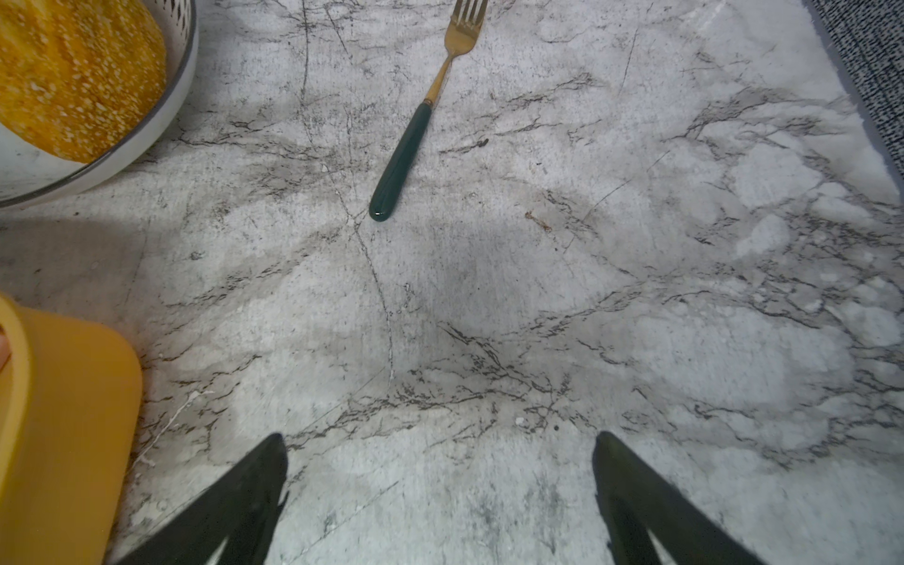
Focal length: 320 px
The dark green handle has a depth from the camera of 7.9 inches.
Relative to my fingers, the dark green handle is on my left.
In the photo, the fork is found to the right of the gripper.
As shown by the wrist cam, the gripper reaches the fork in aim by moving up.
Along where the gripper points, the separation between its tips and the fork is 9.1 inches.
